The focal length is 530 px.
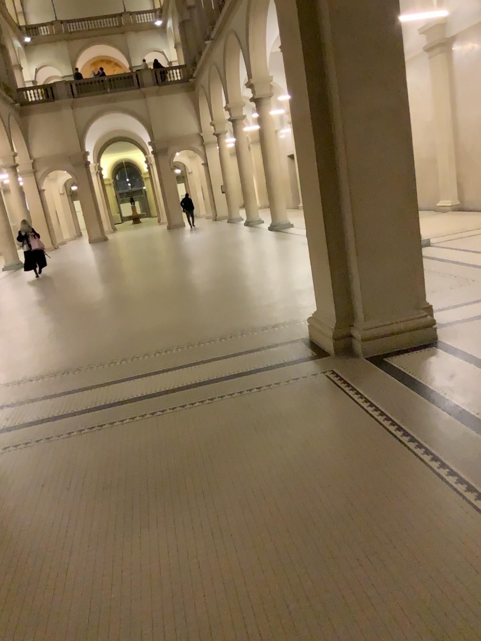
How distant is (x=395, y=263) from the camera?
181 inches

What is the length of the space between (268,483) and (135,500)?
29.6 inches

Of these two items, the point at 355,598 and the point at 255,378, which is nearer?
the point at 355,598

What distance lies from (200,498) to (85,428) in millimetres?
1564

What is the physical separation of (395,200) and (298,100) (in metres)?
1.17

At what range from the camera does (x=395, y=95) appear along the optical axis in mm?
4375

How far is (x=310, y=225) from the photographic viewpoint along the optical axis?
4723 millimetres

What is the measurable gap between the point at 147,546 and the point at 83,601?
386mm

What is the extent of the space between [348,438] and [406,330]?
5.66 feet

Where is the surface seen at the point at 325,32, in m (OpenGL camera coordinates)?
(0.67, 2.18, -4.12)

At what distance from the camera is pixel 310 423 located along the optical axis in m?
3.57

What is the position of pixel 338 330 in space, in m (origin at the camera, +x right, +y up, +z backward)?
(0.89, -0.15, -4.77)

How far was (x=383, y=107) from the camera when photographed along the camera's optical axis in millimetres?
4312

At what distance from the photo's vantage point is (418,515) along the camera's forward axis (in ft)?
8.01

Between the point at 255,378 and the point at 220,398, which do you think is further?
the point at 255,378

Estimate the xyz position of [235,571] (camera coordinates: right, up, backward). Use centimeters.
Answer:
(-2, -112, -230)

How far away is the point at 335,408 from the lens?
373 cm

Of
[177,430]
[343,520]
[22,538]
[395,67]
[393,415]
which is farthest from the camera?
[395,67]

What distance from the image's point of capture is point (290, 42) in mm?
4395

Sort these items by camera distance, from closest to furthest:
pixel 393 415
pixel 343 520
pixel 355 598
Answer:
pixel 355 598, pixel 343 520, pixel 393 415

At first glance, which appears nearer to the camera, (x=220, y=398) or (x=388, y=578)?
(x=388, y=578)

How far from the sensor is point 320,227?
4.68 metres

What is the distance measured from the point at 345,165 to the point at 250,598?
3372 millimetres
